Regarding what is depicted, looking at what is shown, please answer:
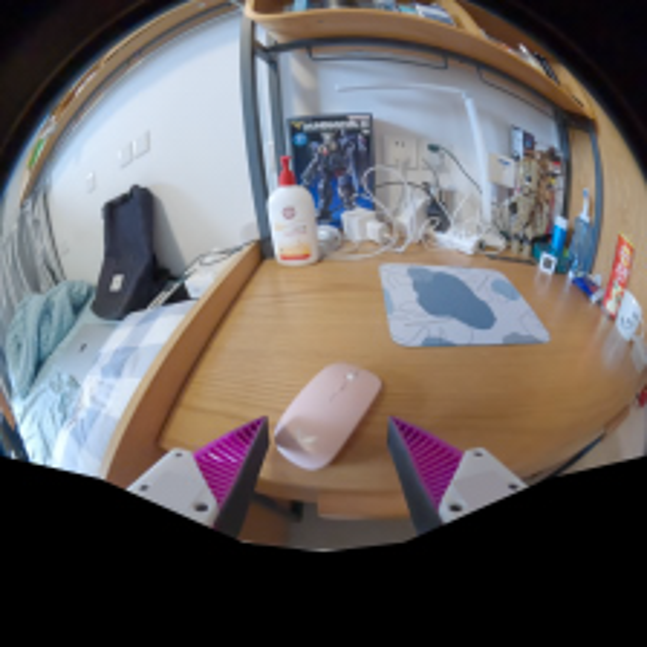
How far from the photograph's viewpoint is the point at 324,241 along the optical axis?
1.847 feet

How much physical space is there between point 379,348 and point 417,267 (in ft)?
0.739

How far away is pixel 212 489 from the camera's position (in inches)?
2.82

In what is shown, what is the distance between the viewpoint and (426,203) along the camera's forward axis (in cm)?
47.1

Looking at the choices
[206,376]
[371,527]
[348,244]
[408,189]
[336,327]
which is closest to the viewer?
[206,376]

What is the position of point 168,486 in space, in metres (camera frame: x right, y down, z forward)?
(-0.059, 0.062, 0.066)

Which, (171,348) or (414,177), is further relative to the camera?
(414,177)

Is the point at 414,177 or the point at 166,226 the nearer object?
the point at 414,177

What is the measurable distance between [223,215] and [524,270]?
84.0 cm

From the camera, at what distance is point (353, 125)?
17.14 inches

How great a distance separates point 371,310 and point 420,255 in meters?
0.219

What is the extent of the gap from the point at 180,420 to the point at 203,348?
11.5 cm

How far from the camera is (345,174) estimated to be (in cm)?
51.8

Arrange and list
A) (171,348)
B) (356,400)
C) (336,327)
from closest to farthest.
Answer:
1. (356,400)
2. (171,348)
3. (336,327)

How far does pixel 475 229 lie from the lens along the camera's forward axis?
566mm

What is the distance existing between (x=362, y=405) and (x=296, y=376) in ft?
0.289

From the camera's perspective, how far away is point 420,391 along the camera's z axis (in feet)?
0.783

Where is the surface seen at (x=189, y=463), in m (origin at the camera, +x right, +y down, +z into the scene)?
(-0.059, 0.062, 0.086)

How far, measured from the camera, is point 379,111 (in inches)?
17.94

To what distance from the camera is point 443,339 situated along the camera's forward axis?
0.955ft

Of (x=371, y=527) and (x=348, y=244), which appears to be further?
(x=371, y=527)

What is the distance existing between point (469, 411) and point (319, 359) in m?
0.175

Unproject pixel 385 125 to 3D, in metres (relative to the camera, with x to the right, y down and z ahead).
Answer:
(0.157, -0.502, 0.481)
